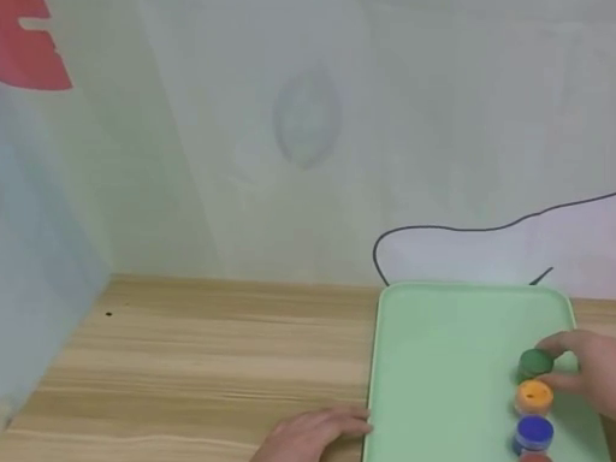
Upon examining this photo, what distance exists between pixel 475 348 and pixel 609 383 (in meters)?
0.162

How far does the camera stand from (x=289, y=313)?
67.3cm

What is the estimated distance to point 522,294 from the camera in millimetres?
652

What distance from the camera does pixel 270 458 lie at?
452mm

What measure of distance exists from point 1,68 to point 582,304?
2.094 feet

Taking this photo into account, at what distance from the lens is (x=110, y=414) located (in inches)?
22.61

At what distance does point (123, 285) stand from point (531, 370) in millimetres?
468

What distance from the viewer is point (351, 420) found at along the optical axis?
49.5cm

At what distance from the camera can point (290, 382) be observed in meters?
0.589

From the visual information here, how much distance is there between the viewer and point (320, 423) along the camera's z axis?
1.569ft

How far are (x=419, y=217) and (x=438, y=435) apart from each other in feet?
0.840

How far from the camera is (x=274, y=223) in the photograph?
0.664 metres

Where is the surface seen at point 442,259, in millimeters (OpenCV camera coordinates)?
(153, 34, 661)

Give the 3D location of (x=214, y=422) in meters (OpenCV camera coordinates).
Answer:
(-0.088, 0.200, 0.556)

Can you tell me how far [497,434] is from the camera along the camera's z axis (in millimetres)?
495

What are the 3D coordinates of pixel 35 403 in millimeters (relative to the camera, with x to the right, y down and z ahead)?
(-255, 183, 594)
